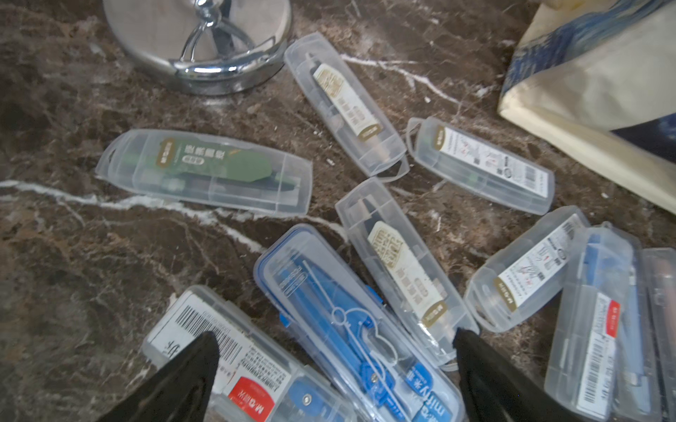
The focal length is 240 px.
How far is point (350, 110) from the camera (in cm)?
19.0
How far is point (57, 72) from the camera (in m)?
0.17
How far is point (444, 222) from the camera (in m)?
0.20
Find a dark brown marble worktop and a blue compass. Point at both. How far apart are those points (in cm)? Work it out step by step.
Dark brown marble worktop: at (72, 273), depth: about 14.4 cm
Blue compass: at (350, 328), depth: about 15.0 cm
Difference across the image: about 17.4 cm
Depth difference = 15.0 - 14.4 = 0.6 cm
Straight-line distance = sqrt(difference across the image^2 + depth difference^2) = sqrt(17.4^2 + 0.6^2) = 17.4 cm
